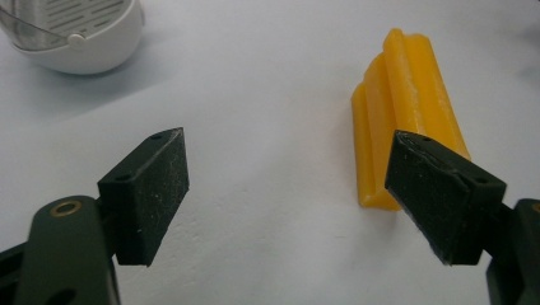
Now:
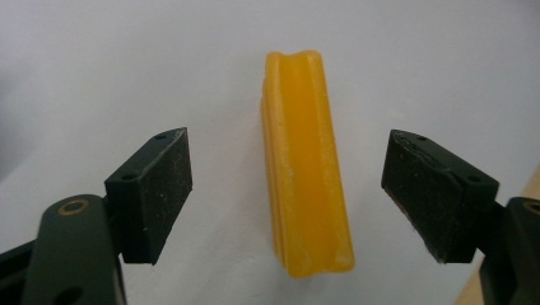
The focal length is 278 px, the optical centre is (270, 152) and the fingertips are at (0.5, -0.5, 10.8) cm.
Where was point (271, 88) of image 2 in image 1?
[392, 57]
